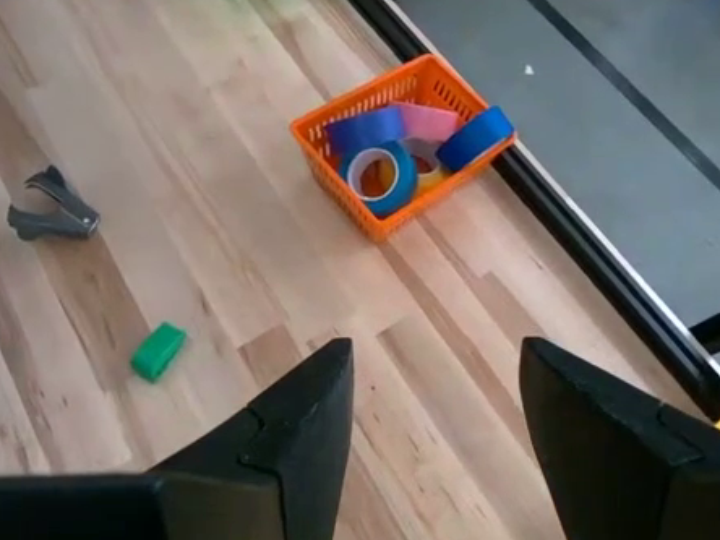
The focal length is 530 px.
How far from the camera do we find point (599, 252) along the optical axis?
17.05 inches

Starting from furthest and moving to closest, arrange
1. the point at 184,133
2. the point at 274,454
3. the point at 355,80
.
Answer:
the point at 355,80 → the point at 184,133 → the point at 274,454

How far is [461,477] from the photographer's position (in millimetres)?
358

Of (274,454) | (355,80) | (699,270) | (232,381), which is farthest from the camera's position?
(699,270)

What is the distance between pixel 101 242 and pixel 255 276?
0.387 feet

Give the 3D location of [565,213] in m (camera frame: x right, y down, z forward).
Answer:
(0.178, -0.049, 0.446)

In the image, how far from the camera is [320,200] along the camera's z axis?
445mm

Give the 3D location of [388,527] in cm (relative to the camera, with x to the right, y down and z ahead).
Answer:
(1.9, 16.7, 34.0)

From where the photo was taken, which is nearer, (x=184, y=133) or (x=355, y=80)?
(x=184, y=133)

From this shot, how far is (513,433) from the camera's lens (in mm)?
375

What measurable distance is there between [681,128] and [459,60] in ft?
2.619

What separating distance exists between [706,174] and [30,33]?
1845 mm

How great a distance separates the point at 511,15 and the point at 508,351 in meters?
1.854

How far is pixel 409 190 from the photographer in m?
0.409

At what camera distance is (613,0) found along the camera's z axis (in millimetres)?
2000

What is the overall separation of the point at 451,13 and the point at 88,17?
1629 mm

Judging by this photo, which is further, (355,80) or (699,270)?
(699,270)

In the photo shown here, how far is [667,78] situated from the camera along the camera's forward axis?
1831 millimetres

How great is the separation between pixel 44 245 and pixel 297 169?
0.656 feet

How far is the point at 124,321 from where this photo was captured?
0.383 m

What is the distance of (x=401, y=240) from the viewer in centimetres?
43.6

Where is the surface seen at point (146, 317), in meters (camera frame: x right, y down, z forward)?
(-0.152, 0.034, 0.387)

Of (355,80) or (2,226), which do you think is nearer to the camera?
(2,226)
